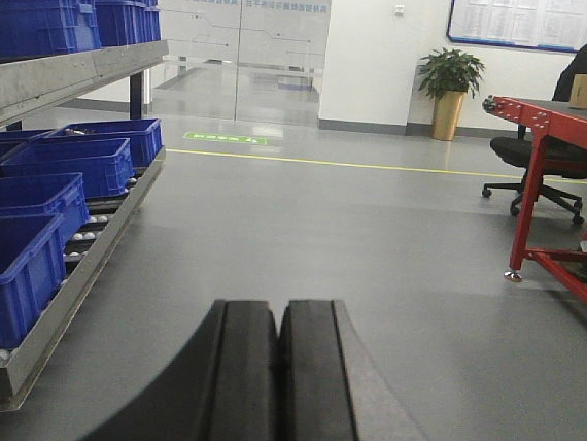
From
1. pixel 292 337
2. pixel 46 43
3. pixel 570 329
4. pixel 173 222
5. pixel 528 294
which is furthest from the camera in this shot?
pixel 173 222

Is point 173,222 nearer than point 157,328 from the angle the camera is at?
No

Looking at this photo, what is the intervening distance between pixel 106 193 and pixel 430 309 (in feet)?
4.398

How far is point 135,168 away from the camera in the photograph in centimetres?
220.2

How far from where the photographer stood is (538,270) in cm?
248.8

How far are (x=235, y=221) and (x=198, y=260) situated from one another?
51.2cm

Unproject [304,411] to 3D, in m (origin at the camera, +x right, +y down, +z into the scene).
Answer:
(0.002, 0.031, 0.084)

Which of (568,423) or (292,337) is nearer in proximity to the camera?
(292,337)

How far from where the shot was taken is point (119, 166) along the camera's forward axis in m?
1.907

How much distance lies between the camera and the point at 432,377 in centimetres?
166.9

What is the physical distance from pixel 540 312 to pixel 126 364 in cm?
160.7

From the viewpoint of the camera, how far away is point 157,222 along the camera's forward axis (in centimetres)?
259.5

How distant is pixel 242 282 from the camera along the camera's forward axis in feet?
6.829

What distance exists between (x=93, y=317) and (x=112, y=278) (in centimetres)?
27.7

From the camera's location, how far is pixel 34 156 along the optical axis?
6.656 ft

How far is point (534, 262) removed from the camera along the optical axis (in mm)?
2584

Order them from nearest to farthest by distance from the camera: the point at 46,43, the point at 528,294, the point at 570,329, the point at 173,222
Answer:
the point at 46,43
the point at 570,329
the point at 528,294
the point at 173,222

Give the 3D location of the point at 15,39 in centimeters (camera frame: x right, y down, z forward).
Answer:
(-74.7, -48.7, 130.5)

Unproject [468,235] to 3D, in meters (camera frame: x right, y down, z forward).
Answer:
(0.963, 0.080, 2.846)

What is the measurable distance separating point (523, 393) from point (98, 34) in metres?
1.741

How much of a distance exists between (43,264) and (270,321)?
1202mm

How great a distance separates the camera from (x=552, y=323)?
6.712 ft

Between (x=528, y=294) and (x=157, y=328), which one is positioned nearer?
(x=157, y=328)
